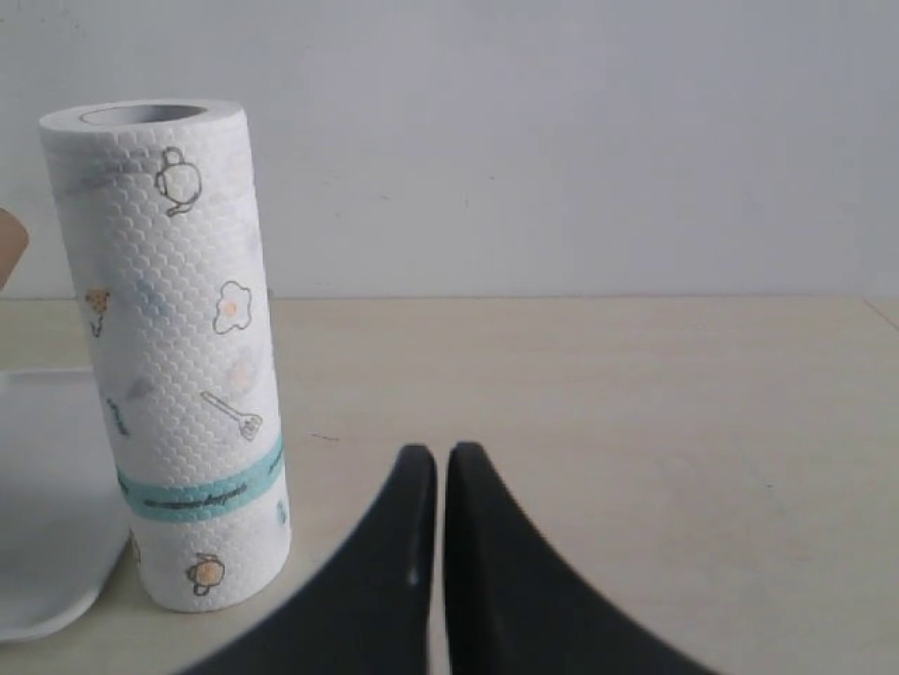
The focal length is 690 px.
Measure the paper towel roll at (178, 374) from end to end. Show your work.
Physical size ≈ 25.6 cm
Edges: (139, 101), (212, 609)
Size in pixels = √((212 - 139)² + (609 - 101)²) = 513 px
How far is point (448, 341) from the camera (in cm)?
63.8
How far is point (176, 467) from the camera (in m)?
0.328
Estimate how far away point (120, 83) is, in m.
0.632
